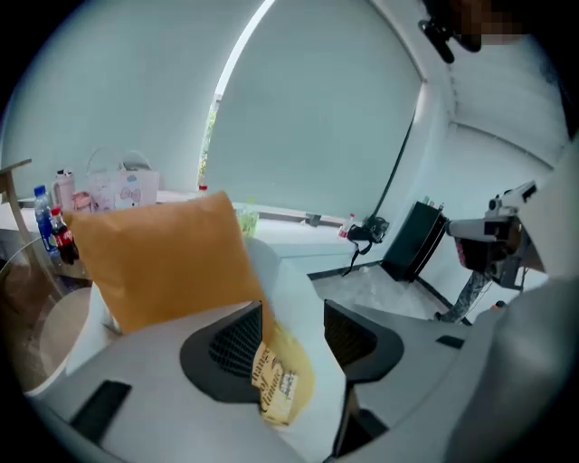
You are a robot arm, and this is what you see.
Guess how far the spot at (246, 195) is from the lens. 72.2 centimeters
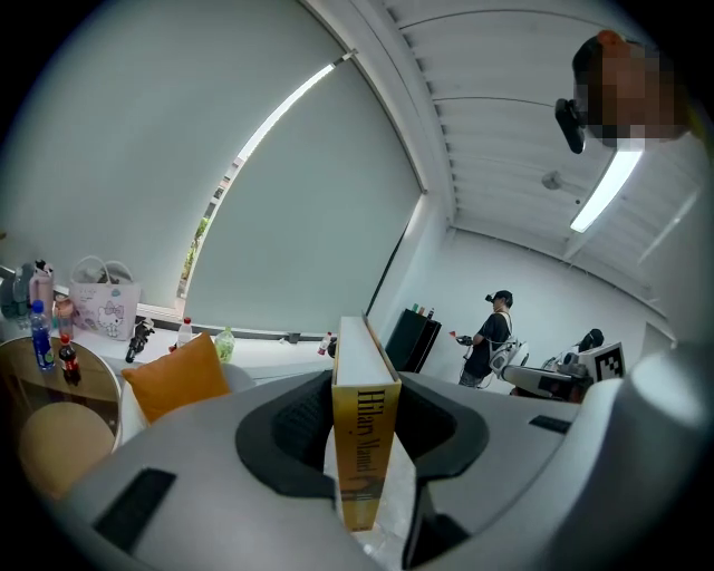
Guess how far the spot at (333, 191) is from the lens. 104.7 centimeters
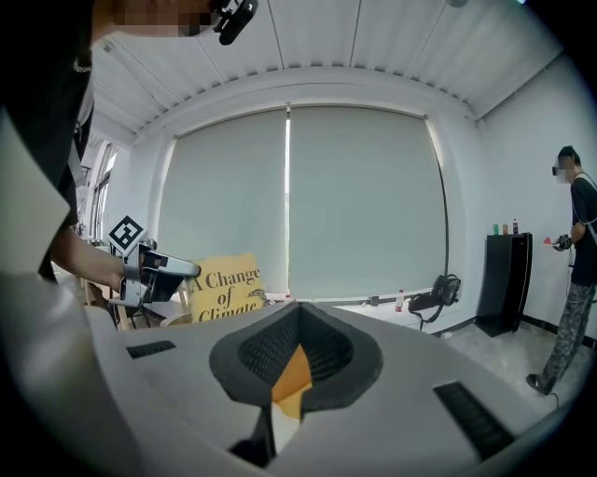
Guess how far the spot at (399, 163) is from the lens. 114.3 centimeters
